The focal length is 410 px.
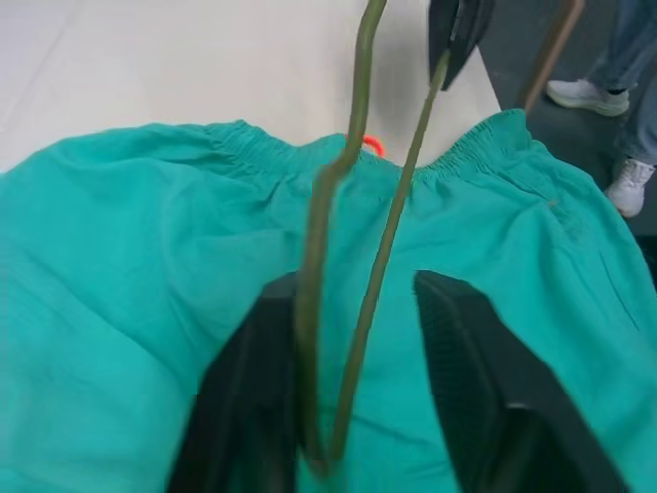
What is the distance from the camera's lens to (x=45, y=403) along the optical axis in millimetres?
165

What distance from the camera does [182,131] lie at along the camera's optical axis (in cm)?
23.7

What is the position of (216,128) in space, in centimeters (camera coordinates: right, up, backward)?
(-6.9, 7.3, -24.7)

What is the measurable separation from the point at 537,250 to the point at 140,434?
0.692 ft

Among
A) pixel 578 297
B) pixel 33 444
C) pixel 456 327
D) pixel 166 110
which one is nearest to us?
pixel 456 327

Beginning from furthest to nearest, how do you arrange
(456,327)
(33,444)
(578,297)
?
(578,297) > (33,444) > (456,327)

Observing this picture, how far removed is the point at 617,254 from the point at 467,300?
18.7 cm

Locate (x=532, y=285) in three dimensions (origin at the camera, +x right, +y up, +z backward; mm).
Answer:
(105, -19, -209)

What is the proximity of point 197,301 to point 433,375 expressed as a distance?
4.98 inches

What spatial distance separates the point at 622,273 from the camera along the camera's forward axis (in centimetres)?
21.0

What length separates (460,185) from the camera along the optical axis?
22.9 centimetres

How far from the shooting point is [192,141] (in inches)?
9.44

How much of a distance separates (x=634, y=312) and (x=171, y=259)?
230 mm

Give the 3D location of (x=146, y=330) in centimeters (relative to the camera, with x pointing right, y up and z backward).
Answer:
(-8.4, -3.8, -18.5)

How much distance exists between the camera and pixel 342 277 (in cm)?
19.3

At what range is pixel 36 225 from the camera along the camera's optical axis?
198 mm

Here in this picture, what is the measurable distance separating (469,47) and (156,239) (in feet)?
0.651

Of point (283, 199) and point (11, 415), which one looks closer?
point (11, 415)

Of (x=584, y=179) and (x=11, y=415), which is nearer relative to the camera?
(x=11, y=415)

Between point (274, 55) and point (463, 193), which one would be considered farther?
point (274, 55)

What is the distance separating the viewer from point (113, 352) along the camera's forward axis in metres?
0.179

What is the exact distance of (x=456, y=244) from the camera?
0.689 feet

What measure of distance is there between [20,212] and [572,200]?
29.7 centimetres
